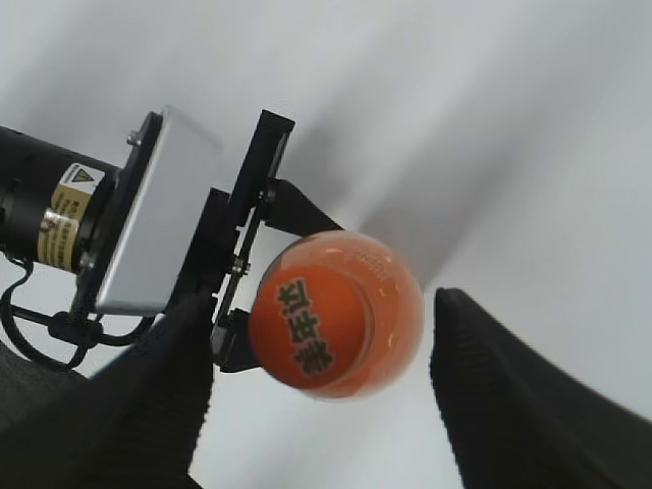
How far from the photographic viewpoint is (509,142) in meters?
0.352

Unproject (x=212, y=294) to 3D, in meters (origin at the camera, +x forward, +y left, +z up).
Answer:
(0.250, 0.058, -0.034)

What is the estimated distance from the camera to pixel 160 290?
188 mm

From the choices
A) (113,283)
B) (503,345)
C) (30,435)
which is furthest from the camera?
(113,283)

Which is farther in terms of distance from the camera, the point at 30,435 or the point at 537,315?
the point at 537,315

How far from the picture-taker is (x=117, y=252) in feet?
0.583

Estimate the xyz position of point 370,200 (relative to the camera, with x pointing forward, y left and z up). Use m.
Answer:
(0.365, -0.031, 0.019)

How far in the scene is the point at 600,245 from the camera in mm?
337

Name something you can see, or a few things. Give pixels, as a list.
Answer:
- cap (311,328)

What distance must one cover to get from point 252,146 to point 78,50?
243 millimetres

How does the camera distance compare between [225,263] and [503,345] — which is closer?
[503,345]

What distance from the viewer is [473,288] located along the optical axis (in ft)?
1.143

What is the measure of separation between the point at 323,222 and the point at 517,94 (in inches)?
7.11

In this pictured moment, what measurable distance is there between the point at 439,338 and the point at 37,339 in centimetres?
39.6

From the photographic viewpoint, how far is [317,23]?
1.253 feet

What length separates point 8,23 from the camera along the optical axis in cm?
43.0

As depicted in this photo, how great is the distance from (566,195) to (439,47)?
0.138 meters

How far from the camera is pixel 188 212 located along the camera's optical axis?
7.56 inches
